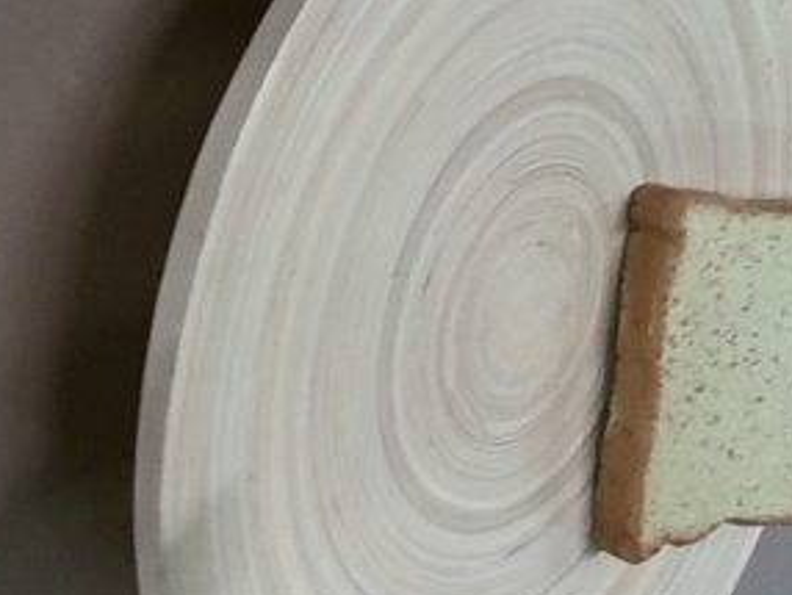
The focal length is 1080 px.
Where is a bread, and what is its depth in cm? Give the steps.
Position in the image: (774, 363)
Endpoints: (751, 525), (791, 201)
Size in pixels = √((791 - 751)² + (525 - 201)²) = 326 px
True size ≈ 10.7 cm
Depth = focal length × true size / size in pixels = 1080 × 10.7 / 326 = 35.4 cm
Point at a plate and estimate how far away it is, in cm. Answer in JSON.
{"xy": [441, 383], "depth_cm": 27.9}
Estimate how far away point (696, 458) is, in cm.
33.2
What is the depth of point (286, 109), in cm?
18.7
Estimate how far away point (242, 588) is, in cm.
21.7
